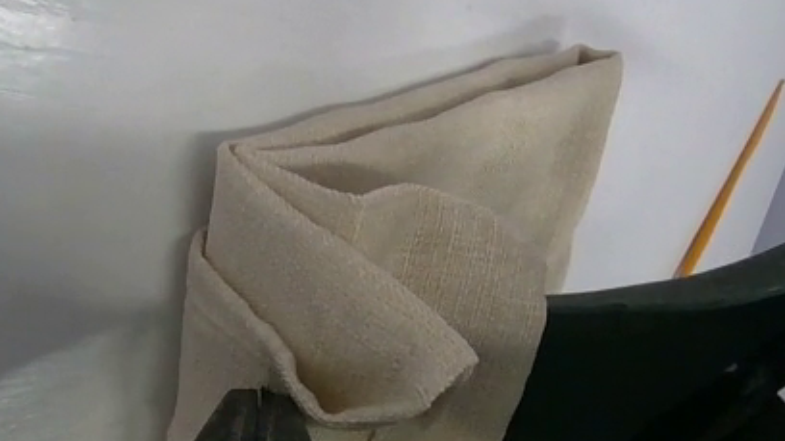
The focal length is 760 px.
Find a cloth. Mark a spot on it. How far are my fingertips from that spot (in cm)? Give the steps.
Where the fingertips would meet: at (260, 405), depth ≈ 14.9 cm
Cloth: at (376, 259), depth ≈ 14.7 cm
Forward = object depth - fingertip depth = 14.7 - 14.9 = -0.2 cm
Right of the fingertips ≈ 2.3 cm
Down from the fingertips ≈ -2.9 cm
Total distance = sqrt(forward^2 + right^2 + down^2) = sqrt((-0.2)^2 + 2.3^2 + (-2.9)^2) = 3.7 cm
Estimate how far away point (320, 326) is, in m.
0.137
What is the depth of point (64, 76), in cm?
12.9
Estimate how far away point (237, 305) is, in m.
0.146
